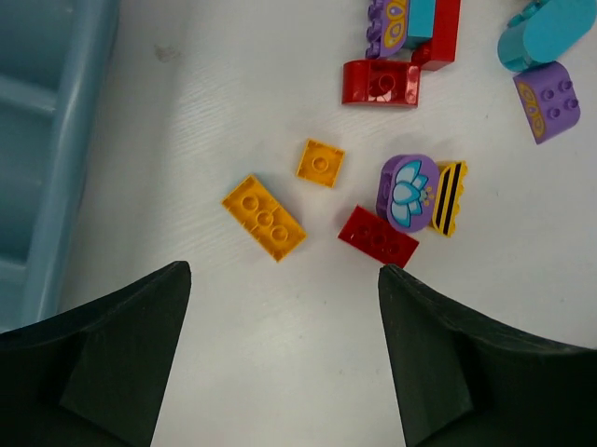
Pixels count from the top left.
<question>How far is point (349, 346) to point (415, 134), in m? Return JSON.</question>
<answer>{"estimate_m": 0.200}</answer>
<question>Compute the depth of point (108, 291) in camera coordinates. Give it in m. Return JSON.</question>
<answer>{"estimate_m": 0.313}</answer>
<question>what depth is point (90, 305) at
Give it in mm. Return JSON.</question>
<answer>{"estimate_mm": 97}</answer>
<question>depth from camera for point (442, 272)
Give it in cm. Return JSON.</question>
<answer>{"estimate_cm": 33.4}</answer>
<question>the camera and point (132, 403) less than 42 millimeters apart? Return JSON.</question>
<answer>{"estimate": false}</answer>
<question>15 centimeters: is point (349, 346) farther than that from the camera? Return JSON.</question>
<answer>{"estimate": true}</answer>
